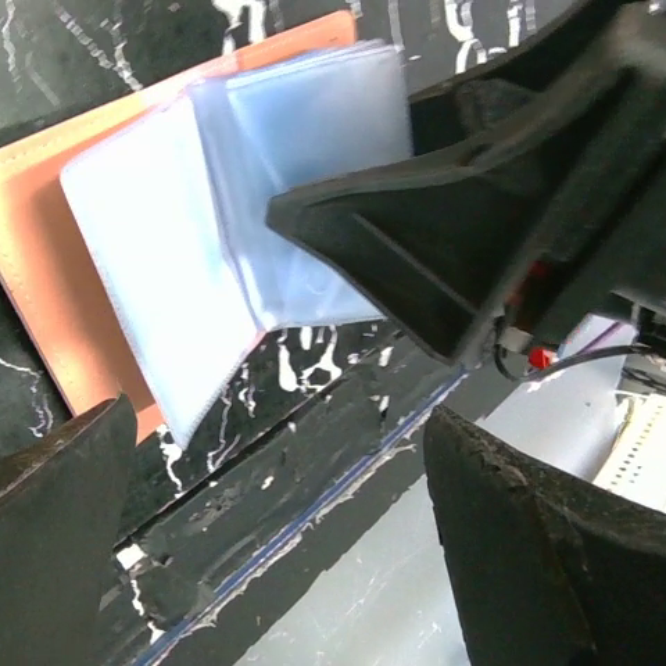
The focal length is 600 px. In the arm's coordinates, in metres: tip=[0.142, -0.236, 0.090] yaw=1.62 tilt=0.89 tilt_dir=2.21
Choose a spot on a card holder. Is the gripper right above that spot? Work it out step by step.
Card holder: pixel (283, 125)
Where the gripper would land: (153, 347)
Error right in the image ≈ 0.056 m
Error up in the image ≈ 0.060 m
Image right, in the arm's axes = (cos(yaw), sin(yaw)) = (cos(1.62), sin(1.62)) = (-0.049, 0.999)
Image up, in the arm's axes = (-sin(yaw), cos(yaw)) = (-0.999, -0.049)
Move = error right · image right + error up · image up = 0.056 · (-0.049, 0.999) + 0.060 · (-0.999, -0.049) = (-0.063, 0.053) m
Goal = tip + move = (0.142, -0.236) + (-0.063, 0.053) = (0.079, -0.183) m
Distance to move = √((-0.063)² + 0.053²) = 0.082 m
Lined up (within 0.02 m)? 0.082 ≥ 0.02, so no
